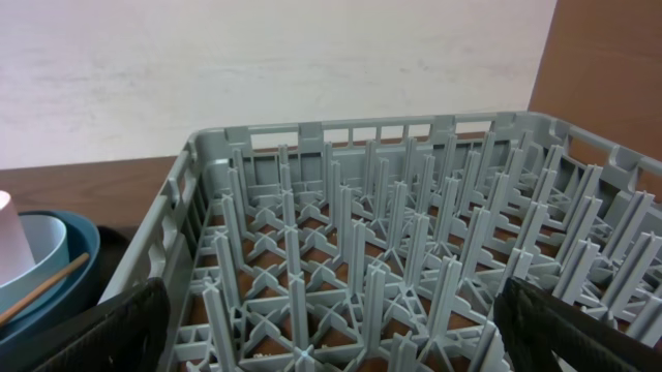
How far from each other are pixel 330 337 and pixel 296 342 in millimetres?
32

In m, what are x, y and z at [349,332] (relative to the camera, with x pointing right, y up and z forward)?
(0.017, -0.116, 0.262)

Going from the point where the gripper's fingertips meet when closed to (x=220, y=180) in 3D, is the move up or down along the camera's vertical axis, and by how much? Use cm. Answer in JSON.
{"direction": "up", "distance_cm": 4.0}

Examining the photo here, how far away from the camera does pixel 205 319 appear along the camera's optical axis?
11.19 inches

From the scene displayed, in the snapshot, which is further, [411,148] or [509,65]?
[509,65]

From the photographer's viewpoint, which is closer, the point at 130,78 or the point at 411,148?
the point at 411,148

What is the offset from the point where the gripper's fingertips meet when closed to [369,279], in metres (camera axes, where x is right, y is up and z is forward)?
(0.029, -0.030, 0.135)

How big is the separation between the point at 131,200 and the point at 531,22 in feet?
2.306

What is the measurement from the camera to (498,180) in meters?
0.351

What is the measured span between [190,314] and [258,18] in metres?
0.423

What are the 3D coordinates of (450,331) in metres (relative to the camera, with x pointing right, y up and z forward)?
(0.096, -0.114, 0.260)

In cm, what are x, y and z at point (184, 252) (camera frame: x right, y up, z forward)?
(-12.9, -6.2, 30.2)

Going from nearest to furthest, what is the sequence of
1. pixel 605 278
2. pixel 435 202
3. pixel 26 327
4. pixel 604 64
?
pixel 26 327
pixel 605 278
pixel 435 202
pixel 604 64

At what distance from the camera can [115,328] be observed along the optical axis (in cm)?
7.3

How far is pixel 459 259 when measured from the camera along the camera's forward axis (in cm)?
30.9

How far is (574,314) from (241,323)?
0.805ft

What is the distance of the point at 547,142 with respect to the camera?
17.91 inches

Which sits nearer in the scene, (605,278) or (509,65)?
(605,278)

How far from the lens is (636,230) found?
12.69 inches

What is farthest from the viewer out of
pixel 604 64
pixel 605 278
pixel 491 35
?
pixel 491 35

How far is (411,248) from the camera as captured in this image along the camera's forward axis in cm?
29.2

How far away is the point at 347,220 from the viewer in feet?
1.088

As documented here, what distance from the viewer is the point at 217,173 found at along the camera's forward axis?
430 mm

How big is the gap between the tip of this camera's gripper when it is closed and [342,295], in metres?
0.208

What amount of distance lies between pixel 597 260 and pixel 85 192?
0.638m

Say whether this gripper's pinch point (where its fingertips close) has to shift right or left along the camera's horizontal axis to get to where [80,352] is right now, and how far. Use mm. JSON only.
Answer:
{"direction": "left", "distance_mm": 47}

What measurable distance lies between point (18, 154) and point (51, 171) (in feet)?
0.197
